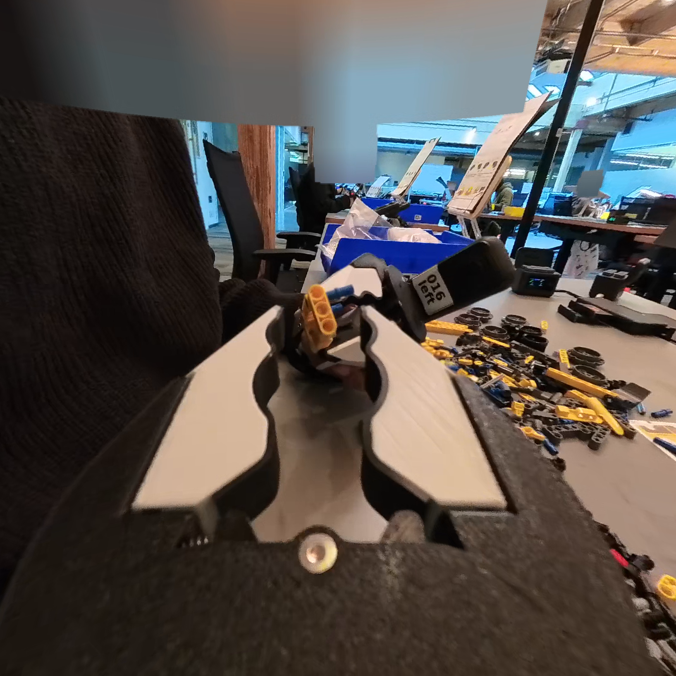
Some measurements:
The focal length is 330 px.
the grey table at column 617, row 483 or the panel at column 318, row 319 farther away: The grey table.
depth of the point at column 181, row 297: 26.2 cm.
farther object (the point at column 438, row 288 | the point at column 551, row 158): The point at column 551, row 158.
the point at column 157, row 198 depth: 25.6 cm.
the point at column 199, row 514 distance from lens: 6.1 cm.
